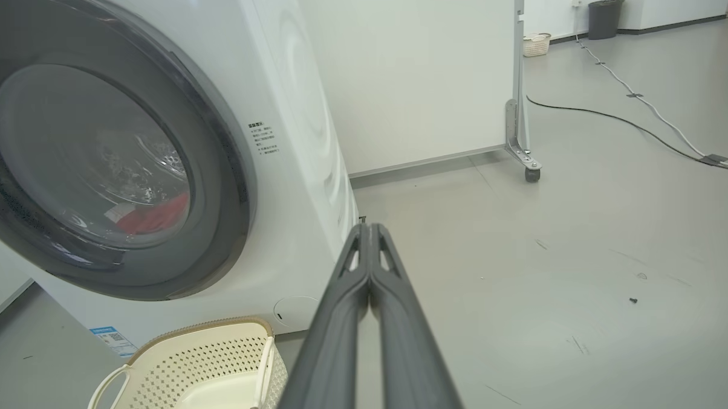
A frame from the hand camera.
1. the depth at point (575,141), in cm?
112.6 cm, roughly.
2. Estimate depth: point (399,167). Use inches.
42.1 in, roughly.
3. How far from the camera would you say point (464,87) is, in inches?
36.8 in or so.
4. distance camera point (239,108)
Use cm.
The camera is 37.7 cm from point (239,108).
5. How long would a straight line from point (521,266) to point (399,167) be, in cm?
Best guess: 52.9 cm.
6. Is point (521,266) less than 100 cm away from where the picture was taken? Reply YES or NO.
YES
